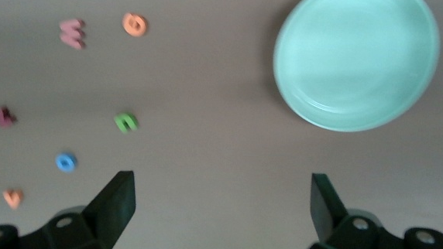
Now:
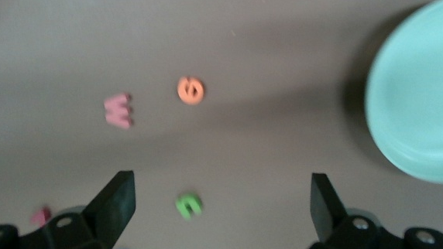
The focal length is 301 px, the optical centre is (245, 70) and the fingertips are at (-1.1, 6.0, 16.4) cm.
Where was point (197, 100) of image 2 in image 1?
[140, 33]
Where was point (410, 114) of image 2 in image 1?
[314, 75]
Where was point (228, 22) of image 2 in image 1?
out of view
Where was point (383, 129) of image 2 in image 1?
[290, 85]
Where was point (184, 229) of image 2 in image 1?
[122, 140]
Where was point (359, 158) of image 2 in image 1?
[270, 104]
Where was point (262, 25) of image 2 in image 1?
out of view
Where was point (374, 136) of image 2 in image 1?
[281, 91]
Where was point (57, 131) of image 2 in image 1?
[18, 43]
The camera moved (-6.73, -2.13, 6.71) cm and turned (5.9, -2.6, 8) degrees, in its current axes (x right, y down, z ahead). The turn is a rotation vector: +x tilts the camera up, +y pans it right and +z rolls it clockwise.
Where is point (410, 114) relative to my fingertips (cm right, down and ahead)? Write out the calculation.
In image 1: (314, 75)
Lens distortion: small
With the camera's turn undone = (314, 75) rotated by (-5.9, 2.6, -8) degrees = (331, 95)
Disparity in x = 331 - 410 = -79 px
Pixels from centre = 331 - 245 = 86 px
Depth = (focal length * move right - pixels from centre * move ahead) / disparity = (301 * (-6.73) - 86 * 6.71) / (-79) = (-2025.73 - 577.06) / (-79) = -2602.79 / (-79) = 32.9 cm
Right of the camera ~ 18.2 cm
Down from the camera ~ 4.9 cm
From the fingertips = (right, down, depth) - fingertips = (18.2, 4.9, 32.9) - (-1.1, 6.0, 16.4) = (19.3, -1.1, 16.5) cm
Between the fingers? no
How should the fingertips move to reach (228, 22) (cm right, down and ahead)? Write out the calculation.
In image 1: out of view, so can't triangulate
Estimated depth ~ 30.1 cm
Right of the camera = (x - centre x) * depth / focal length = (228 - 245) * 30.1 / 301 = -1.7 cm
Down from the camera = (y - centre y) * depth / focal length = (22 - 70) * 30.1 / 301 = -4.8 cm
From the fingertips = (right, down, depth) - fingertips = (-1.7, -4.8, 30.1) - (-1.1, 6.0, 16.4) = (-0.6, -10.8, 13.7) cm
Between the fingers? no
